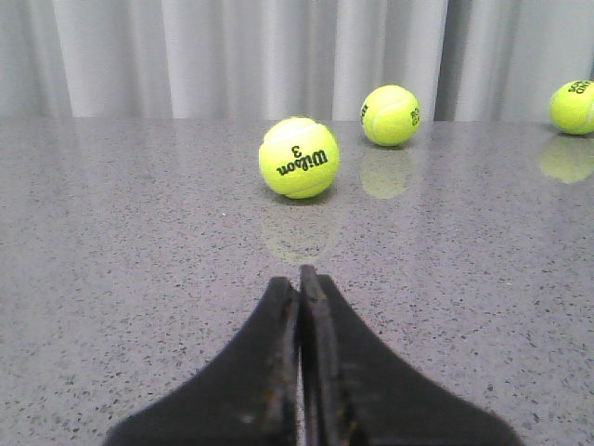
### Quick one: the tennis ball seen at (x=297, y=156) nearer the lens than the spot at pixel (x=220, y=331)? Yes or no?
no

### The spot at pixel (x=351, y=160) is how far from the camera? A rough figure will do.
478 mm

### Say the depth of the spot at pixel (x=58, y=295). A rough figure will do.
256 mm

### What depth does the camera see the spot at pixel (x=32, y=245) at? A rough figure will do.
309 mm

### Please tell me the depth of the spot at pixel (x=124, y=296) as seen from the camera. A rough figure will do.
256 mm

